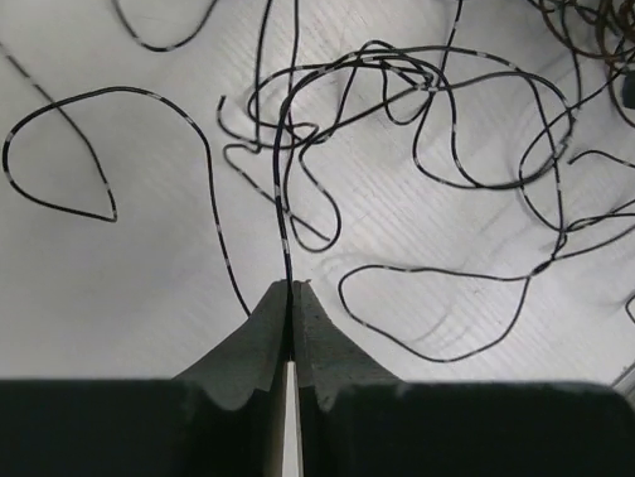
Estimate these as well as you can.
[INFO] camera depth of the surface at (489,226): 237 millimeters
[INFO] the surface at (207,119) depth value: 195 millimeters
[INFO] closer: the surface at (441,19) or the surface at (33,24): the surface at (33,24)
[INFO] the surface at (285,149) depth value: 205 millimeters
[INFO] lens-to-surface at (13,136) distance: 180 millimeters
